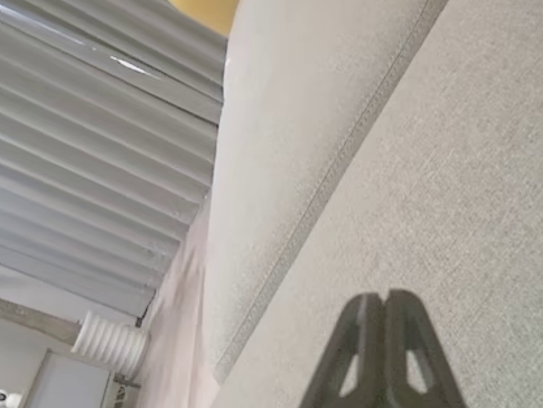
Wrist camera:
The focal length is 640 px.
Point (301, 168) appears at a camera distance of 679 mm.
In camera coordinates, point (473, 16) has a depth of 333 mm.
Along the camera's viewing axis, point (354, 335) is 91 mm out.
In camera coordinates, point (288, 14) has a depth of 1138 mm.
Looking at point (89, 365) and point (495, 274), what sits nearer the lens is point (495, 274).
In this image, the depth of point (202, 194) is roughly 4171 mm.
